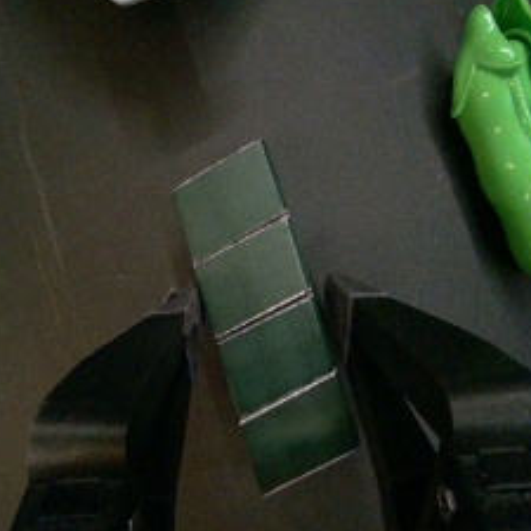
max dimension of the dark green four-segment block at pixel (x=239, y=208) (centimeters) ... 3.4
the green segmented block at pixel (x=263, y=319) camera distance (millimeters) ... 124
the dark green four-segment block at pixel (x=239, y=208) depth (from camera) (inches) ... 5.0
